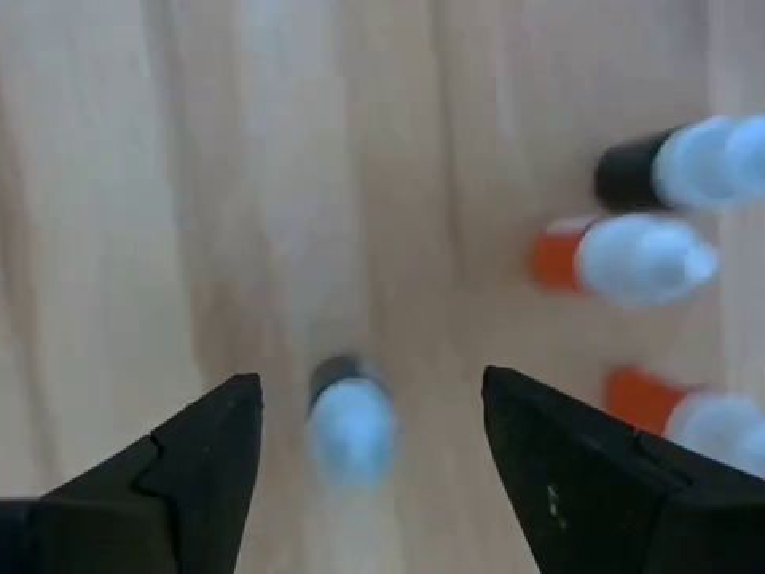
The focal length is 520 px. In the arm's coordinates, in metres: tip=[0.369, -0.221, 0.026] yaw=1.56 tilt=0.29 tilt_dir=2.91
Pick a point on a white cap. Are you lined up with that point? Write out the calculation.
White cap: pixel (351, 418)
Where the gripper would land: (369, 382)
Offset right in the picture ≈ -0.005 m
Offset up in the picture ≈ -0.004 m
Picture right, in the arm's axes = (cos(yaw), sin(yaw)) = (cos(1.56), sin(1.56)) = (0.011, 1.000)
Picture up, in the arm's axes = (-sin(yaw), cos(yaw)) = (-1.000, 0.011)
Move = offset right · picture right + offset up · picture up = -0.005 · (0.011, 1.000) + (-0.004) · (-1.000, 0.011) = (0.004, -0.005) m
New position = tip + move = (0.369, -0.221) + (0.004, -0.005) = (0.373, -0.226) m
Distance to move = √(0.004² + (-0.005)²) = 0.006 m
Lined up (within 0.02 m)? 0.006 < 0.02, so yes
